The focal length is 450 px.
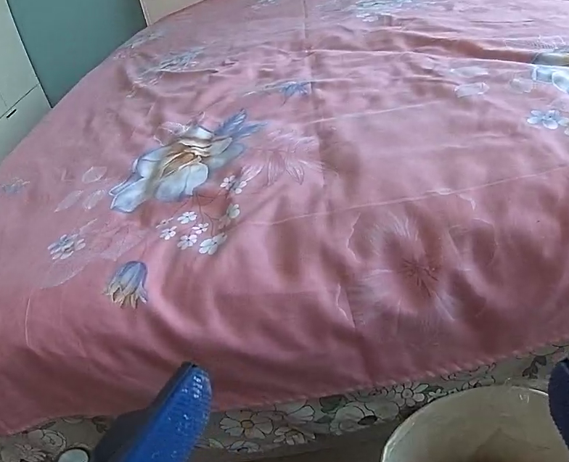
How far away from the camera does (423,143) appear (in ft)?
1.497

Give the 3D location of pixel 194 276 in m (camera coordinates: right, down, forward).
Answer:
(-0.087, 0.043, 0.419)

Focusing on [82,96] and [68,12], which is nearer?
[82,96]

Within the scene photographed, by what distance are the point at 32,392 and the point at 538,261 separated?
0.580 metres

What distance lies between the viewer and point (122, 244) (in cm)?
48.4

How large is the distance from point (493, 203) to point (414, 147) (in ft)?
0.387

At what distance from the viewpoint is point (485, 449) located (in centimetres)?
56.7

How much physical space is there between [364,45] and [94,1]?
2151mm

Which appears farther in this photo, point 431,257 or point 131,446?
point 431,257

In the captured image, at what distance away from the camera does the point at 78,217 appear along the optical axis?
1.936 ft

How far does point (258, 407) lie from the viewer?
468 mm

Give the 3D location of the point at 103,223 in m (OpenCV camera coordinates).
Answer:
(-0.238, -0.011, 0.545)

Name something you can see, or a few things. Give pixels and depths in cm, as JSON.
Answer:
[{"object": "pink floral cover", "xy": [379, 170], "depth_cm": 43.7}]

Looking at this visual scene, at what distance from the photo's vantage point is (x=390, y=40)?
78.7cm

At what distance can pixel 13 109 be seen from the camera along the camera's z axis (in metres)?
2.216

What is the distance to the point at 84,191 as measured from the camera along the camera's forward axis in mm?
655

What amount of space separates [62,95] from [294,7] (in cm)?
194.8

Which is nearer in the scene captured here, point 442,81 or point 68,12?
point 442,81
